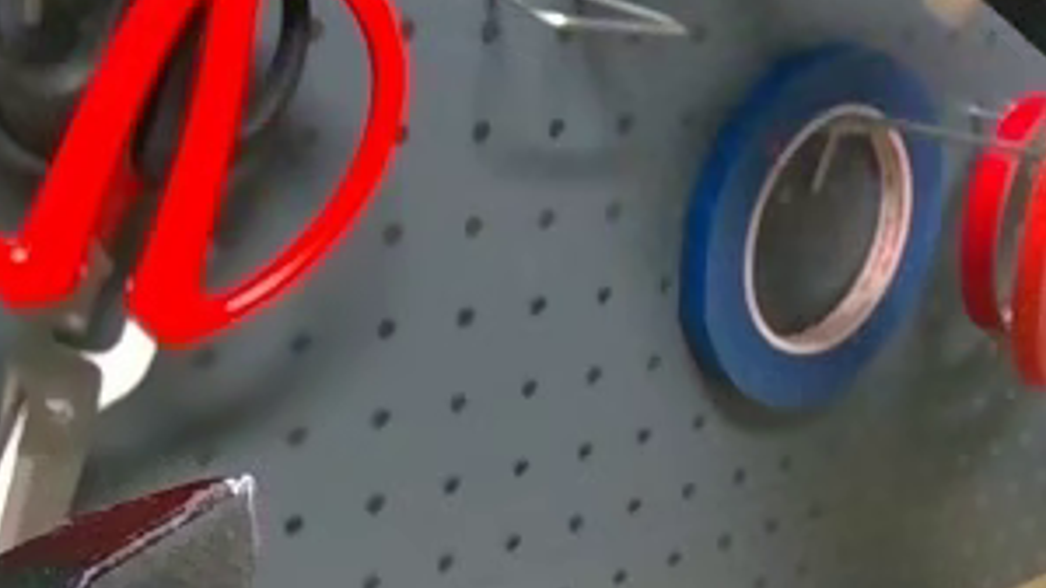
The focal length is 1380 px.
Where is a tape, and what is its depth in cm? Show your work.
Position in the image: (788, 365)
Endpoints: (758, 401), (866, 49)
Apparent size = sqrt((866 - 758)^2 + (401 - 49)^2) = 368 px
Actual size ≈ 11.1 cm
Depth = focal length * actual size / apparent size = 1380 * 11.1 / 368 = 41.6 cm
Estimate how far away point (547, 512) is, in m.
0.40
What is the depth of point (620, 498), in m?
0.42
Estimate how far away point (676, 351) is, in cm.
41.2
